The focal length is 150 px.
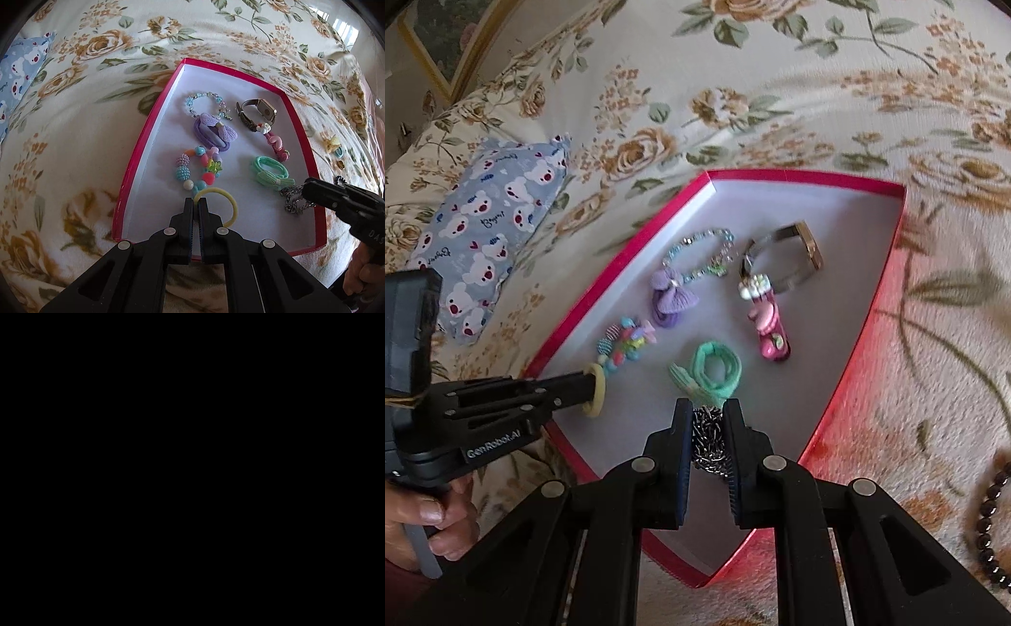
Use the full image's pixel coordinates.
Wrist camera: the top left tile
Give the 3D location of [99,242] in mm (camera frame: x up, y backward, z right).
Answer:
(-71, -101, -87)

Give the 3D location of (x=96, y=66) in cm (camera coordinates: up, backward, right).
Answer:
(23.6, -23.7, -23.9)

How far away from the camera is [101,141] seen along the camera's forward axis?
14.5cm

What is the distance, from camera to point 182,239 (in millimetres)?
76

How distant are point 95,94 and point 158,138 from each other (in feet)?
0.506

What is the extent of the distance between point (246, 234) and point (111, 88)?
27.4 cm

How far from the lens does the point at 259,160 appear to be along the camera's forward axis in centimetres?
16.2

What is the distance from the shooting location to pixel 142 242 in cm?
7.3

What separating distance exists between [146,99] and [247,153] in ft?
0.493

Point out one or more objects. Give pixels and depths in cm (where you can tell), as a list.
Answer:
- watch [258,113]: 21.5 cm
- green hair tie [271,172]
- pink clip [277,145]: 16.9 cm
- purple bow tie [213,133]
- red box [135,159]: 11.6 cm
- yellow hair tie [222,200]

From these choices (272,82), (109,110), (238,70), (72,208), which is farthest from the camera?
(272,82)

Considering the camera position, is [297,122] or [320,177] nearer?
[320,177]

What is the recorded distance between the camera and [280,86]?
28.9 centimetres

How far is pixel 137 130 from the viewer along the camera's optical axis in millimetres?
156

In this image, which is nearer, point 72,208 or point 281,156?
point 72,208

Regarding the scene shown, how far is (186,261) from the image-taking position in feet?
0.218

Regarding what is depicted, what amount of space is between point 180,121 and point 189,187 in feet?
0.279

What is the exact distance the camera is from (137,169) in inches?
4.94
